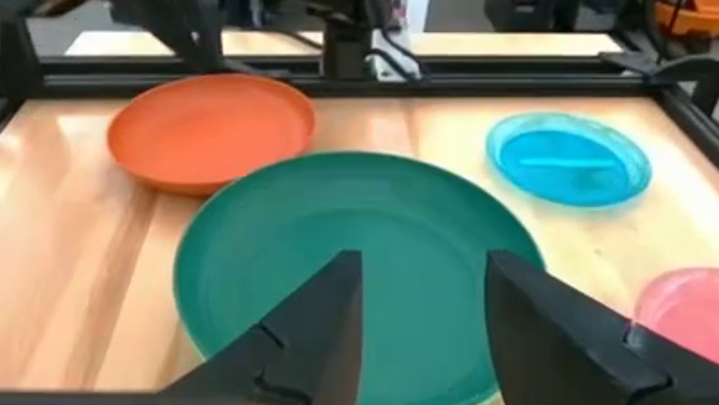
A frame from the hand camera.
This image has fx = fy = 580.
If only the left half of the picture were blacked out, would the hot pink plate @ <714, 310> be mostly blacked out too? no
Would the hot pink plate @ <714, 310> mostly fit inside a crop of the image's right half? yes
